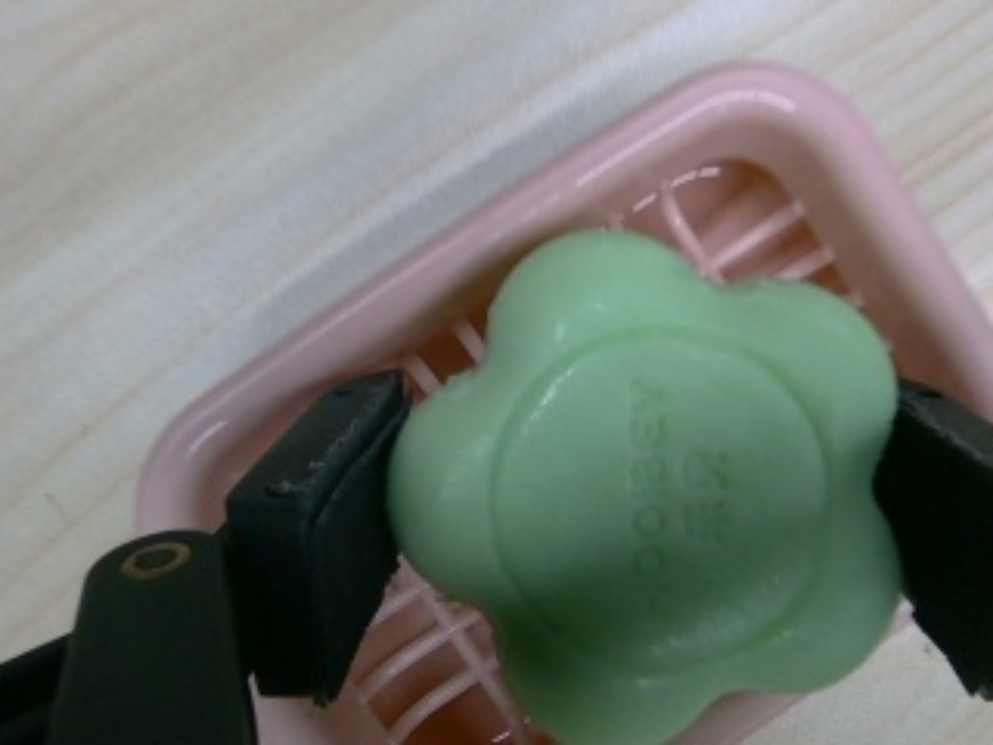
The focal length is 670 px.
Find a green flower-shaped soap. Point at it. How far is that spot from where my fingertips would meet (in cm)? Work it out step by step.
Where the fingertips would meet: at (629, 411), depth ≈ 11.2 cm
Green flower-shaped soap: at (656, 467), depth ≈ 7.1 cm
Ahead = object depth - fingertip depth = 7.1 - 11.2 = -4.1 cm
Right of the fingertips ≈ -0.1 cm
Down from the fingertips ≈ 0.3 cm
Straight-line distance = √(ahead² + right² + down²) = √((-4.1)² + (-0.1)² + 0.3²) = 4.1 cm
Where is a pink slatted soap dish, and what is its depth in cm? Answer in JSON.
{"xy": [780, 125], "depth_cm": 10.0}
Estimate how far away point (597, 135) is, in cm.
9.9
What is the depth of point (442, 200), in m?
0.127
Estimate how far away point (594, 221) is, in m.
0.108
